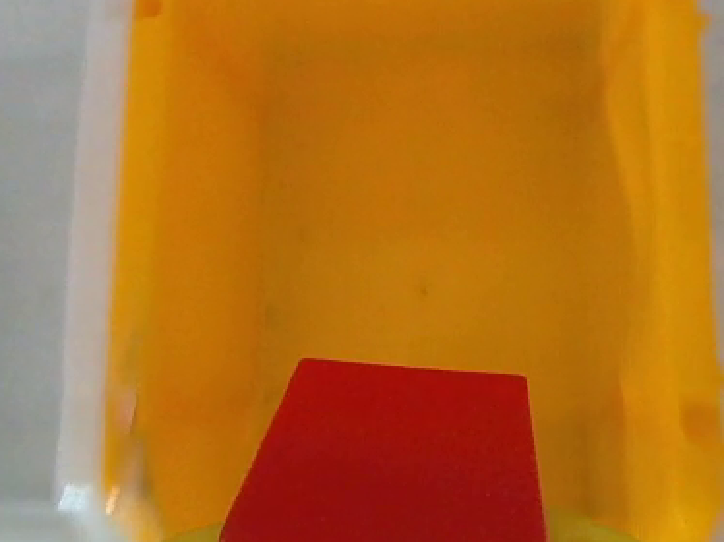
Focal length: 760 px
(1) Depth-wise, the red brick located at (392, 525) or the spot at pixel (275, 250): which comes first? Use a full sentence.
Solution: Between the red brick located at (392, 525) and the spot at pixel (275, 250), the one more in the foreground is the red brick located at (392, 525).
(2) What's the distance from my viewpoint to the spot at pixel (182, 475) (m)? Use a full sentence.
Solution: Judging by eye, the spot at pixel (182, 475) is 0.173 m from the camera.
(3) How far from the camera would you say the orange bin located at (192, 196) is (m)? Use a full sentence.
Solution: The orange bin located at (192, 196) appears at a camera distance of 0.179 m.
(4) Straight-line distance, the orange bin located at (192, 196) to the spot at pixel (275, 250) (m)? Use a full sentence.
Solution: Going straight from the orange bin located at (192, 196) to the spot at pixel (275, 250) covers 0.057 m.
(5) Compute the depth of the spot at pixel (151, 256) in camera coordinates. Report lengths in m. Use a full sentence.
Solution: The spot at pixel (151, 256) appears at a camera distance of 0.160 m.
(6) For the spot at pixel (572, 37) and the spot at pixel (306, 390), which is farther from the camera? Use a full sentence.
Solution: Depth comparison of the spot at pixel (572, 37) and the spot at pixel (306, 390): the farther is the spot at pixel (572, 37).
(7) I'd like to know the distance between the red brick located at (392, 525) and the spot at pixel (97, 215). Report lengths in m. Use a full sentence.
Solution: A straight line from the red brick located at (392, 525) to the spot at pixel (97, 215) would be 0.116 m long.
